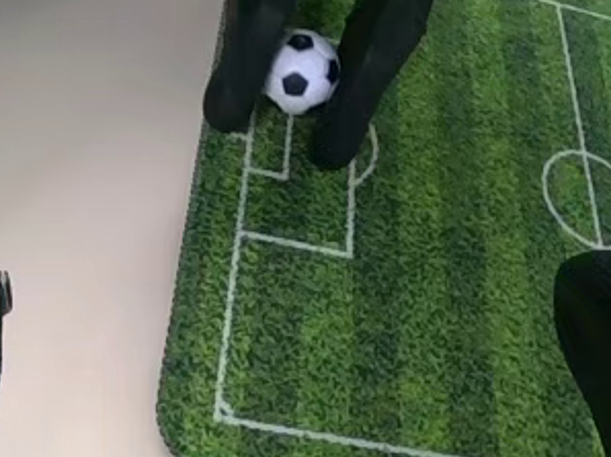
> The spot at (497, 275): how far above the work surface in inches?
0.0 in.
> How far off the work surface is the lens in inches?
6.7 in.
